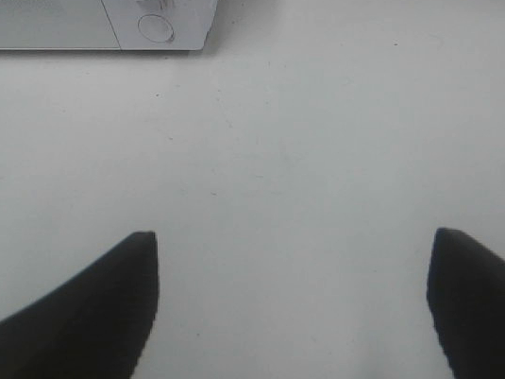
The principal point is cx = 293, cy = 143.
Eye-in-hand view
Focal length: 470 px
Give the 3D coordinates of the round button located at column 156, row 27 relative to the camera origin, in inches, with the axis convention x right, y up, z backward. (-5.8, 4.7, -19.8)
